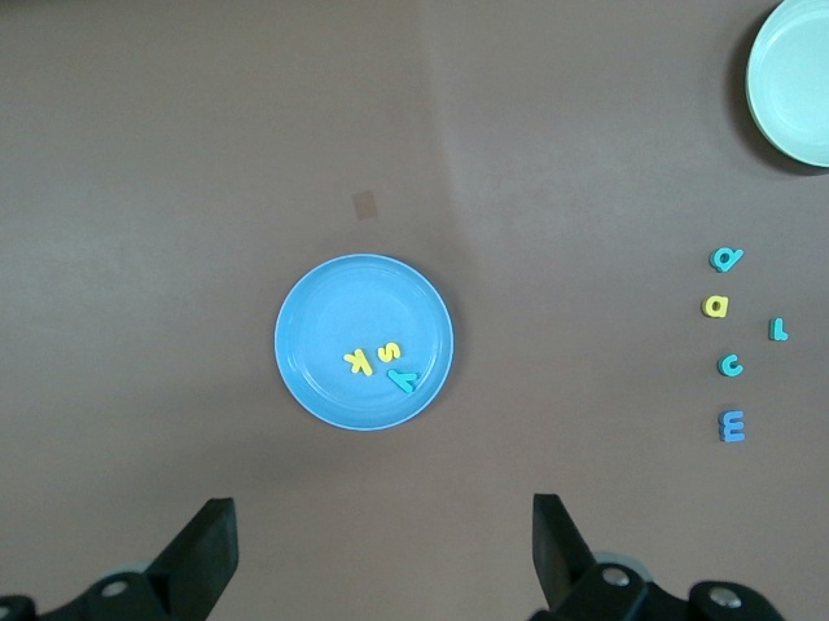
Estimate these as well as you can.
> How much is the width of the blue plate seen at (367, 303)?
197 millimeters
> Tell me the distance from the viewpoint to the blue plate seen at (367, 303).
569 millimeters
